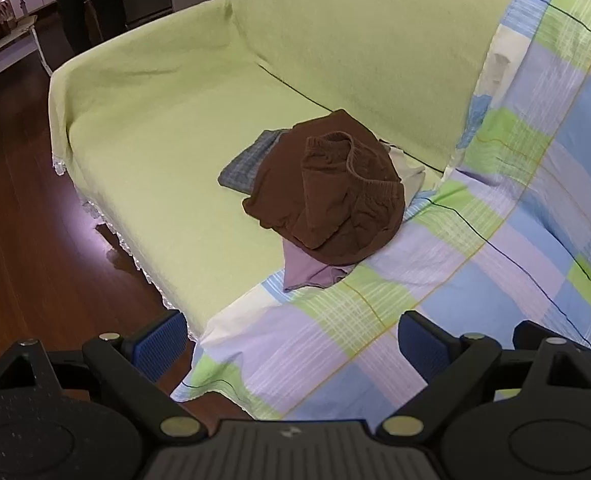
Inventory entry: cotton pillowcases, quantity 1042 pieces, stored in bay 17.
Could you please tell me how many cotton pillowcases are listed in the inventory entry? The entry lists 1042 pieces.
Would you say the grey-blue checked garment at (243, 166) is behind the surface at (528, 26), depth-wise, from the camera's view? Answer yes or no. yes
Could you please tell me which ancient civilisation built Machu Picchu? Machu Picchu was built by the Inca civilisation in the 15th century.
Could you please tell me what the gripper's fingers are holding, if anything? Nothing; they are empty.
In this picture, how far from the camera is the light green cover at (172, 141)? 830 mm
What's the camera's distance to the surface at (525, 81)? 518 mm
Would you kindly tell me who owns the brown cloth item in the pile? I'm afraid I can't tell from the photo who owns it.
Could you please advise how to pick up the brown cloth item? Pinch a raised fold and lift gently.
